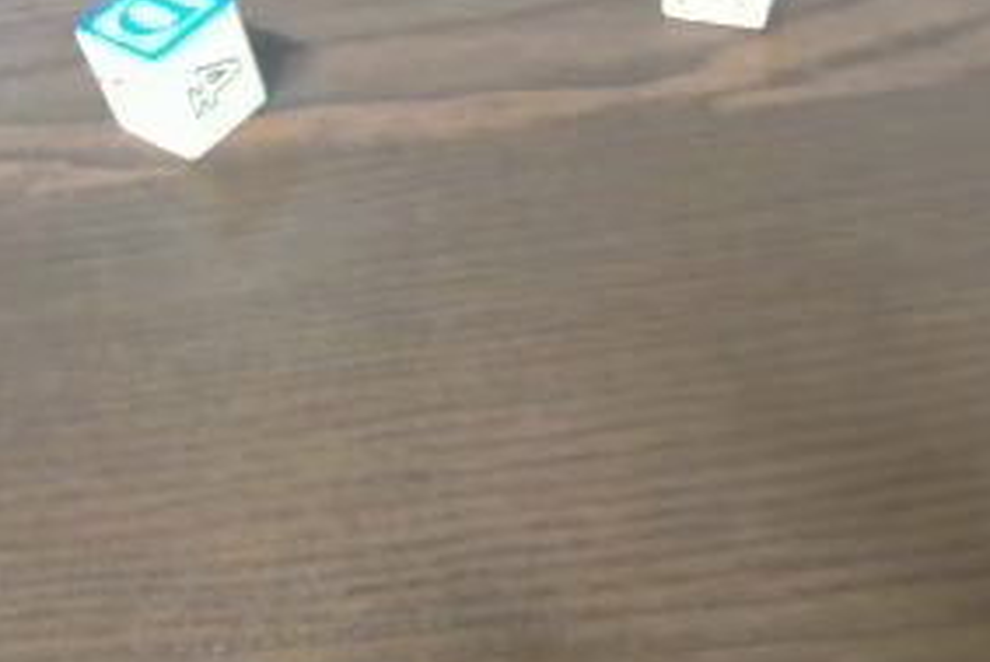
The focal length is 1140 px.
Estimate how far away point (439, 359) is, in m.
0.252
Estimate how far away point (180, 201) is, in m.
0.286
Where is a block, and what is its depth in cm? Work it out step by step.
Pixel: (162, 36)
Opposite edges: (109, 97), (244, 30)
Apparent size = sqrt((244 - 109)^2 + (97 - 30)^2) = 151 px
True size: about 3.9 cm
Distance from the camera = focal length * true size / apparent size = 1140 * 3.9 / 151 = 29.4 cm
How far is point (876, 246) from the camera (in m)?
0.261
